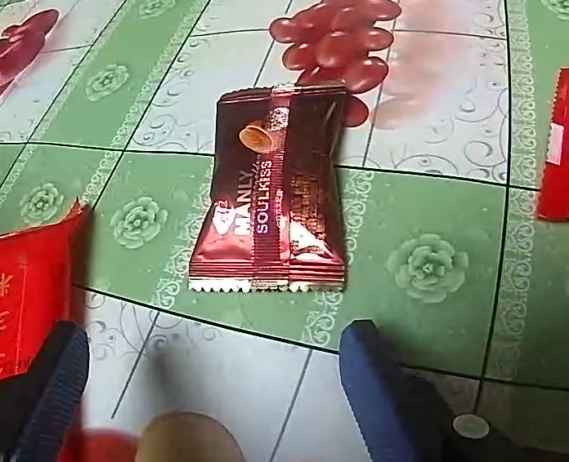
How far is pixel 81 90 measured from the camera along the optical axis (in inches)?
8.65

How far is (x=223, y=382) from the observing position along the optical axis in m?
0.134

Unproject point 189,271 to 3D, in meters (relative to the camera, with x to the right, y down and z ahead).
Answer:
(-0.028, 0.012, 0.149)

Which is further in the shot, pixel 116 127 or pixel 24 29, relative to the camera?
pixel 24 29

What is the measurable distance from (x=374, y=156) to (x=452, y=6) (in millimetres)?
85

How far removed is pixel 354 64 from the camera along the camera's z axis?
18.2 centimetres

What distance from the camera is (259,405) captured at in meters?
0.128

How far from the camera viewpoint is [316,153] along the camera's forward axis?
0.152 m

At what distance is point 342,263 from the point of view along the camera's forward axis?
0.456 ft

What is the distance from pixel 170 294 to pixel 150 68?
11.5 cm

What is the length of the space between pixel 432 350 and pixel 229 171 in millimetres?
82

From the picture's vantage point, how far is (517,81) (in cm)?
16.0

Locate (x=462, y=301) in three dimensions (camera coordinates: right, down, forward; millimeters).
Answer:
(48, 19, 129)

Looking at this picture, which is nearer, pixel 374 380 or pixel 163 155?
pixel 374 380

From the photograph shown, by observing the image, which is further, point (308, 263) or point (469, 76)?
point (469, 76)

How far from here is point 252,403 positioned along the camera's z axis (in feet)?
0.422

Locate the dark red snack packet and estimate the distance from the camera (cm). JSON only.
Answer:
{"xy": [269, 193], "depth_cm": 15.0}

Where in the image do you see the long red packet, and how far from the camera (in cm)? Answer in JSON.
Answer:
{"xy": [2, 315], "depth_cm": 14.3}

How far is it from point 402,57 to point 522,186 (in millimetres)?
69
